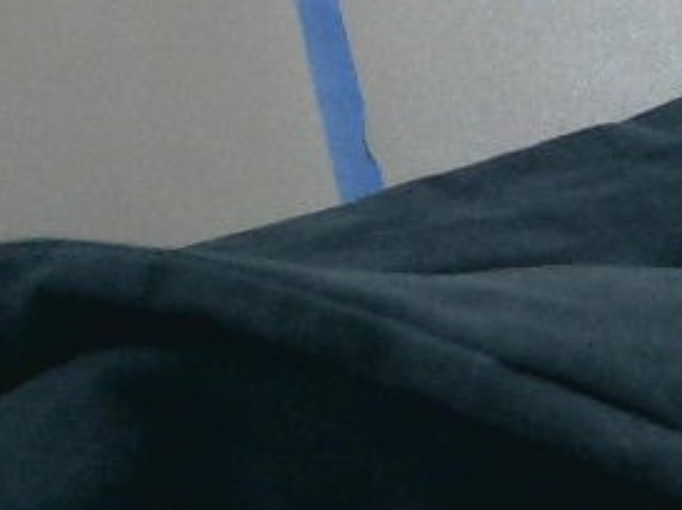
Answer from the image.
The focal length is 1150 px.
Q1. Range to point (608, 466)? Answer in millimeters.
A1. ~171 mm

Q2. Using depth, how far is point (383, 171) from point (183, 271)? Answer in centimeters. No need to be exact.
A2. ~6 cm

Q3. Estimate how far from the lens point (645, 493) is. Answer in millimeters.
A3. ~181 mm

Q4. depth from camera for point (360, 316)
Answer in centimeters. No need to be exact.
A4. ~19 cm

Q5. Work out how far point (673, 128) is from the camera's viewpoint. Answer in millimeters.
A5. ~240 mm

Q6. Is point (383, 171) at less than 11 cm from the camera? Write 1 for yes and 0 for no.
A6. 0

